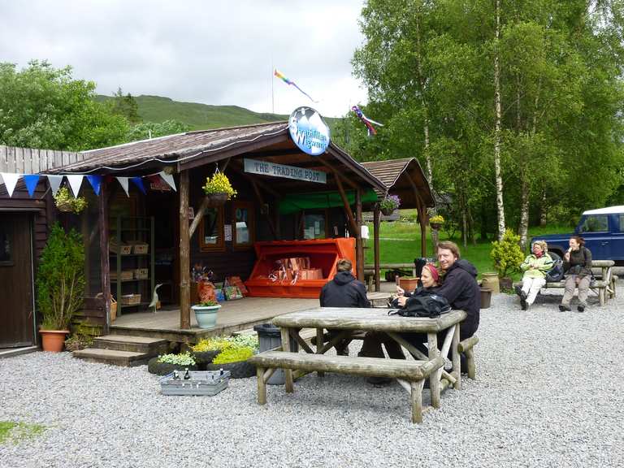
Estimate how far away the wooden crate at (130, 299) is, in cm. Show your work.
Edges: (120, 299), (141, 299)
Physical span ≈ 33.3 cm
Span in the image = 141 − 120 = 21 px
Focal length ≈ 560 px
Distance = focal length × physical span / span in the image = 560 × 33.3 / 21 = 888.0 cm
